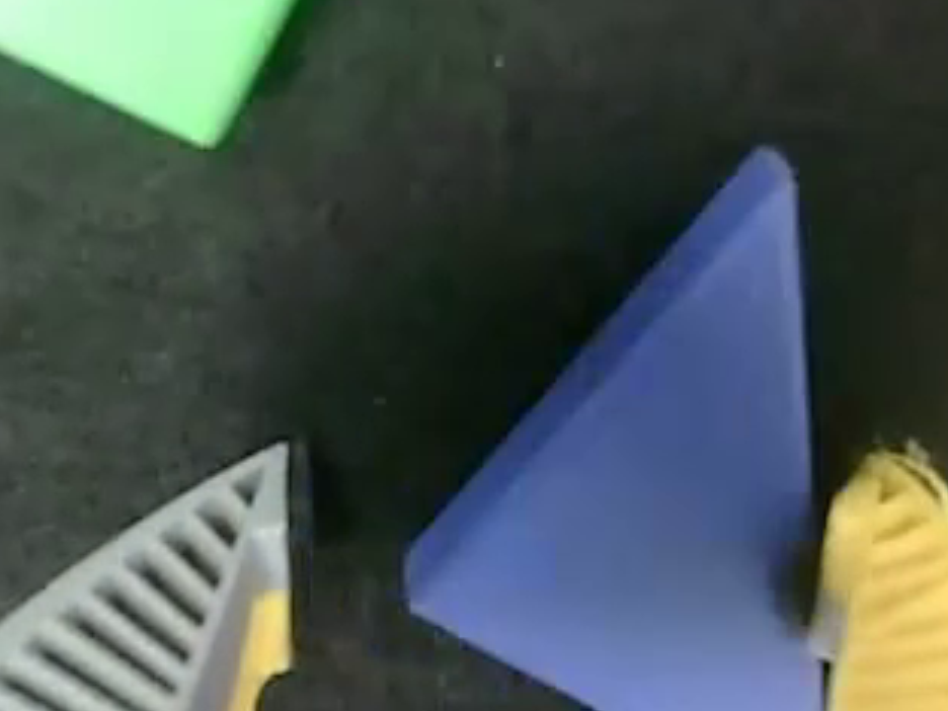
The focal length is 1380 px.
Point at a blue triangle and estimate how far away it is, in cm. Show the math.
Pixel: (615, 548)
Edge pixels: (456, 495), (808, 480)
Span in the image = √((808 - 456)² + (495 - 480)²) = 352 px
Actual span ≈ 2.8 cm
Depth = focal length · actual span / span in the image = 1380 · 2.8 / 352 = 11.0 cm
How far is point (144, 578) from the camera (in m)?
0.10
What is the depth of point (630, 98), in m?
0.10
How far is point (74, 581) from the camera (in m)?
0.10
